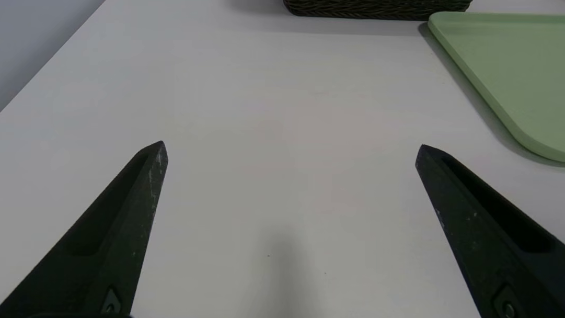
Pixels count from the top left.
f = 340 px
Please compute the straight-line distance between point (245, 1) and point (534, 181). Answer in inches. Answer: 15.7 inches
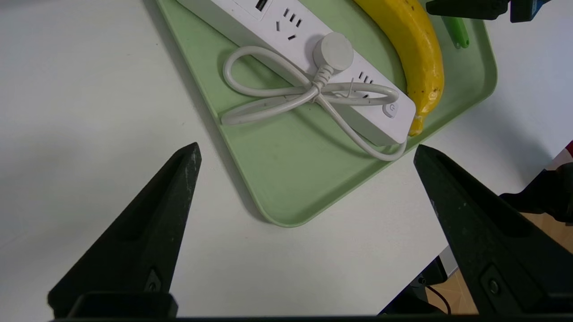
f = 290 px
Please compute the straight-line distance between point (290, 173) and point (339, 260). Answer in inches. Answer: 4.0 inches
